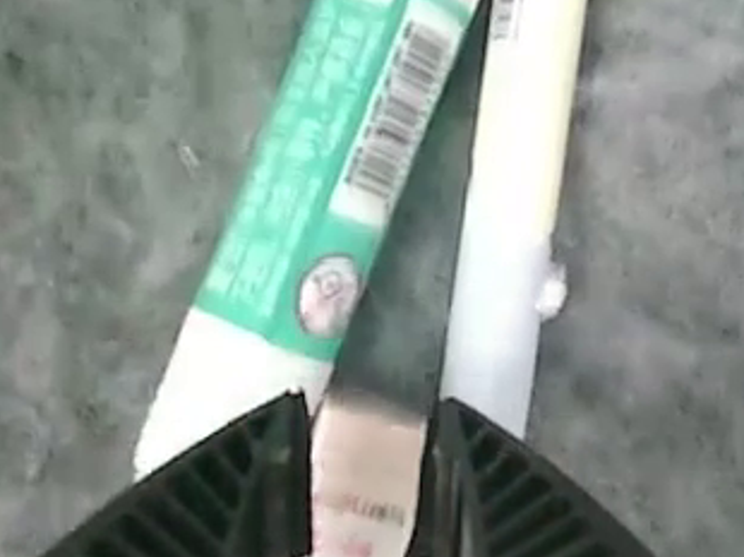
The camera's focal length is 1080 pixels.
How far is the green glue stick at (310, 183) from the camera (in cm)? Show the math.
Physical span ≈ 1.9 cm
Opposite edges: (252, 160), (390, 216)
Span in the image = √((390 − 252)² + (216 − 160)²) = 149 px
Distance = focal length × physical span ÷ span in the image = 1080 × 1.9 ÷ 149 = 13.8 cm
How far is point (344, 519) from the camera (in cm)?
13.8
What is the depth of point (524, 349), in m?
0.143
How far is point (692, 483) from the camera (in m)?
0.153
